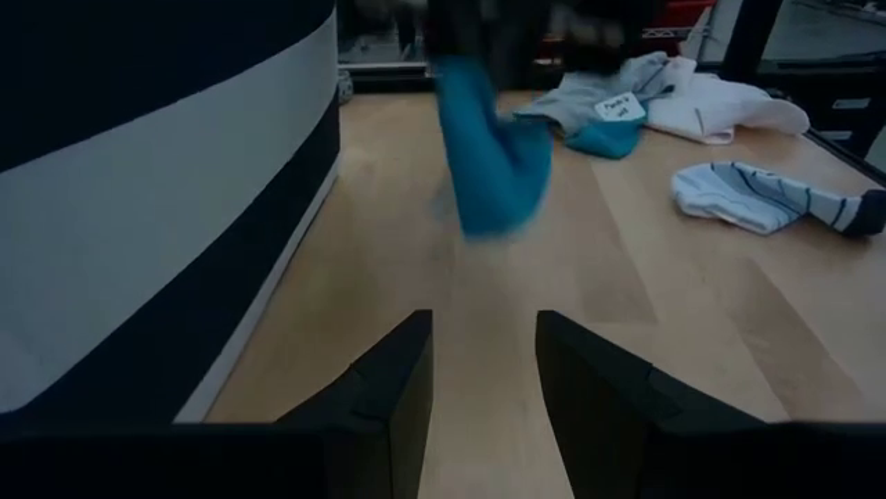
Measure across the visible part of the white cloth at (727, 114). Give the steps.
Real size ~ 14.7 cm
Edges: (663, 97), (798, 133)
Size in pixels = sqrt((798 - 663)**2 + (133 - 97)**2) = 140 px
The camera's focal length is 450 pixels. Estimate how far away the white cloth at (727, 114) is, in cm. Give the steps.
Depth = focal length * real size / size in pixels = 450 * 14.7 / 140 = 47.2 cm
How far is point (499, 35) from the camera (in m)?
0.223
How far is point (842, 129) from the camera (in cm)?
62.9
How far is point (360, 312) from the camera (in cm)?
28.7
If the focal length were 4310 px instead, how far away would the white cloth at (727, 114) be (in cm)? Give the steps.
Depth = focal length * real size / size in pixels = 4310 * 14.7 / 140 = 452.6 cm
